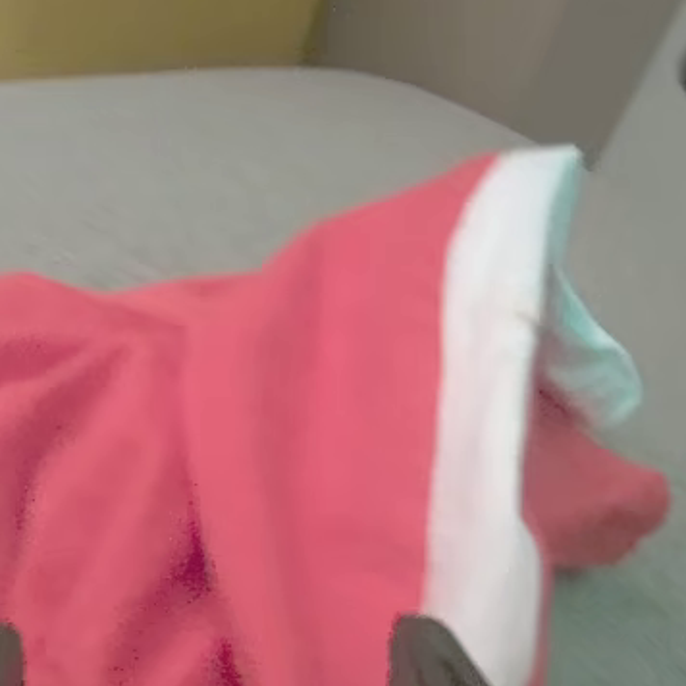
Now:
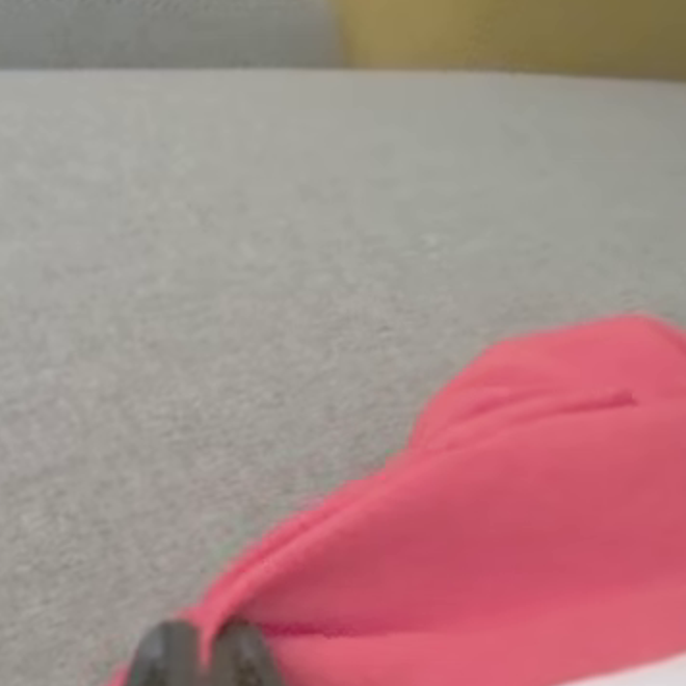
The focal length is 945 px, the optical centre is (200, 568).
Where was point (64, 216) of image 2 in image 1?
out of view
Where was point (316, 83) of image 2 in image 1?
out of view
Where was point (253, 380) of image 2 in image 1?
out of view
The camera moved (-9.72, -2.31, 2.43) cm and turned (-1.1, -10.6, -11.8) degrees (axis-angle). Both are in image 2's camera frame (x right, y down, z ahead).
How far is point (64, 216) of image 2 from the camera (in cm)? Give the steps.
Match in image 1: out of view, so can't triangulate
Depth by eye ~ 24.6 cm
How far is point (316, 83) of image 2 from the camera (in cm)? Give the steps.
Match in image 1: out of view, so can't triangulate
Depth by eye ~ 35.2 cm
